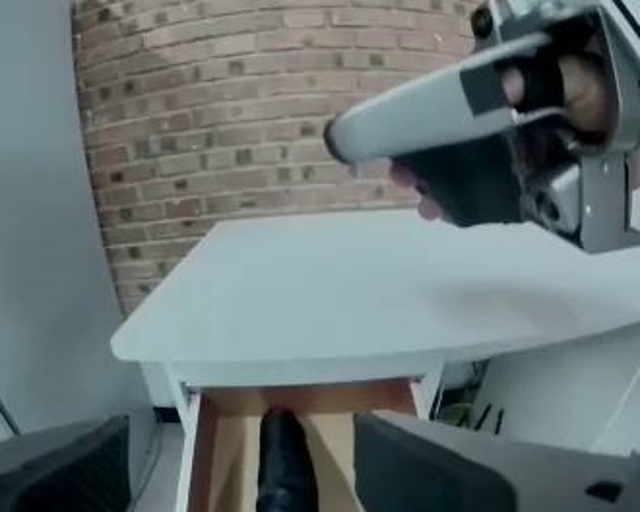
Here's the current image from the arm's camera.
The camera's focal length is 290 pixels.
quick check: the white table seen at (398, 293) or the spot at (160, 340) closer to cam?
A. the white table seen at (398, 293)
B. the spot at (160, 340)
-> B
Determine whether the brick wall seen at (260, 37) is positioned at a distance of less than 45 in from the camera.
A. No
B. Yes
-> B
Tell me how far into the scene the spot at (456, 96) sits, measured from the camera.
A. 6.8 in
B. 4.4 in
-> B
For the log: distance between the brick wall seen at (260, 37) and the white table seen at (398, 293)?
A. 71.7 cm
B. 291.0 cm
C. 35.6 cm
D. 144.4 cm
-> A
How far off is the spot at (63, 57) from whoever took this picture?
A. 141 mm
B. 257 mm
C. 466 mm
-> C
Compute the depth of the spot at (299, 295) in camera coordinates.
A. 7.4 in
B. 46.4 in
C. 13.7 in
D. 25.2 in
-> C
